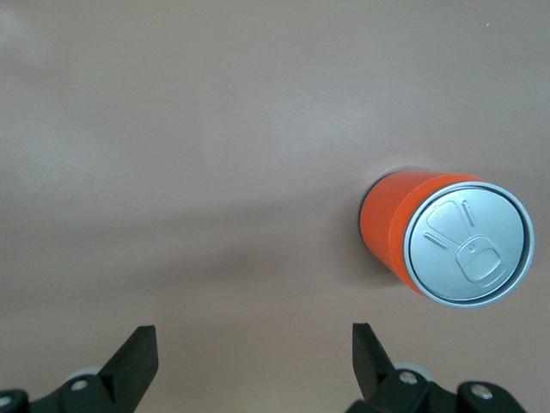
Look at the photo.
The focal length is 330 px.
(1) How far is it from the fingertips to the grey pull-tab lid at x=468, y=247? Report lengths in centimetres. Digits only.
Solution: 36.2
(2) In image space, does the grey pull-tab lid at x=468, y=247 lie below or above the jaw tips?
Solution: above
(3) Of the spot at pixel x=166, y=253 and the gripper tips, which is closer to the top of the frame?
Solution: the spot at pixel x=166, y=253
